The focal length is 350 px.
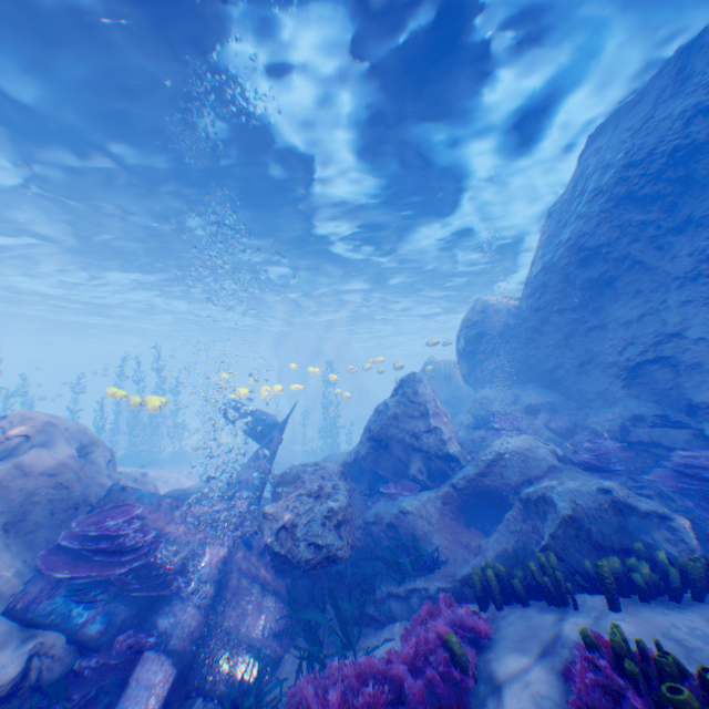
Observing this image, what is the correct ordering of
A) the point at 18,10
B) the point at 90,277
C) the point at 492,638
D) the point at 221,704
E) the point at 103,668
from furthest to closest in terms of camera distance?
the point at 90,277
the point at 18,10
the point at 221,704
the point at 103,668
the point at 492,638

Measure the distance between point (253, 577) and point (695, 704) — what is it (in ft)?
22.8

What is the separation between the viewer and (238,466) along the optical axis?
2425 centimetres

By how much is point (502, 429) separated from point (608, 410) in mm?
2819

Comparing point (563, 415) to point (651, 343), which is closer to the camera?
point (651, 343)

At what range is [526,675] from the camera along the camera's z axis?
13.5 ft

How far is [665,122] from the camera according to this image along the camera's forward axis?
880cm

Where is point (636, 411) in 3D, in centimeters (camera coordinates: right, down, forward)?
(739, 149, 929)

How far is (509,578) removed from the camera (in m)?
5.96

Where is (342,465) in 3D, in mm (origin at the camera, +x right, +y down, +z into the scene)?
(-352, 3374, 10742)

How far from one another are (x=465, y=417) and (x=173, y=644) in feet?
34.2

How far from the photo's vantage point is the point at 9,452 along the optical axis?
7461 mm

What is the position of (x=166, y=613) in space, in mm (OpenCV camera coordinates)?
(-3213, 4427, 6066)

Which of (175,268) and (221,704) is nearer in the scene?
(221,704)

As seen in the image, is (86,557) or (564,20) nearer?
(86,557)

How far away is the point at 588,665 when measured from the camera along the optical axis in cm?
361

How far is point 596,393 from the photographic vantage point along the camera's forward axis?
1052 cm

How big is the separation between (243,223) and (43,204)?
8.21 m

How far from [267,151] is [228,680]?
13.9 meters

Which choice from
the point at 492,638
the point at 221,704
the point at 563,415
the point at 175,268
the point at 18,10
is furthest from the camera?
the point at 175,268

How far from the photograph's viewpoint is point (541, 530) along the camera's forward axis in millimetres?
6219

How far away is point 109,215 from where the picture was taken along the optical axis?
53.1 feet

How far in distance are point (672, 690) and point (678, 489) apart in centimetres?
553
